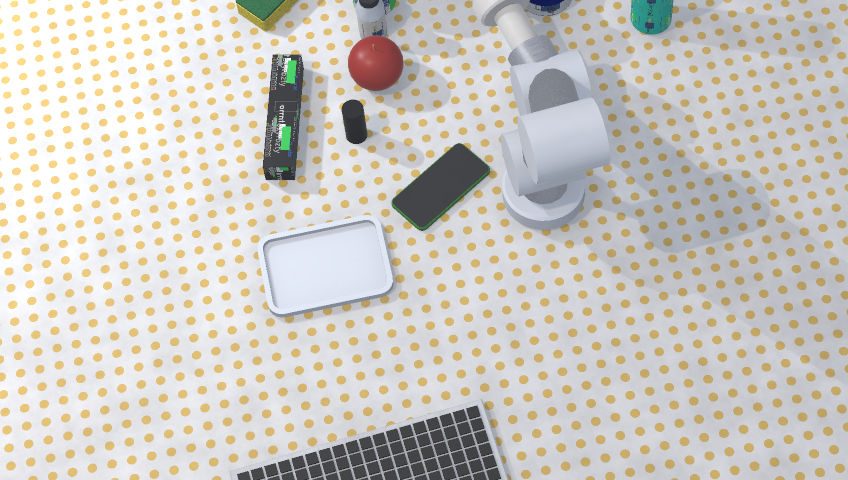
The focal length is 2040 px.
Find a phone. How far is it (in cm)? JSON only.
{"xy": [440, 186], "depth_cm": 296.5}
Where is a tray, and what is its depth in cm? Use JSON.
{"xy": [325, 266], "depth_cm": 292.0}
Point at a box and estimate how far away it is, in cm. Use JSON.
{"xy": [283, 117], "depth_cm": 300.0}
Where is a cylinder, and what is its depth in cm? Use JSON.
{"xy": [354, 121], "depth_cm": 296.1}
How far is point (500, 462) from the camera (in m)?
2.751
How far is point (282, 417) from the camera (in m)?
2.816
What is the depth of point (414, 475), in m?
2.747
